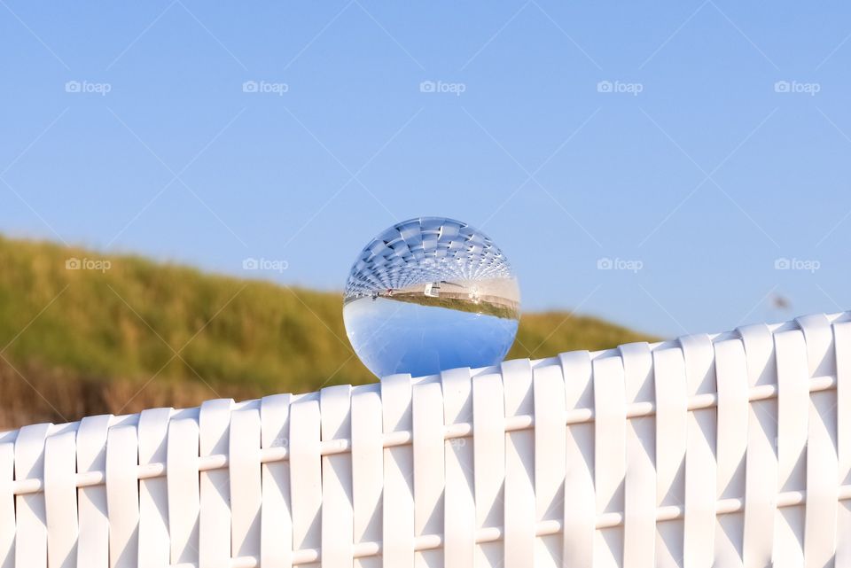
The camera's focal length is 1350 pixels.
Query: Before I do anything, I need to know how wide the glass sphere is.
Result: I'd estimate 8.0 cm.
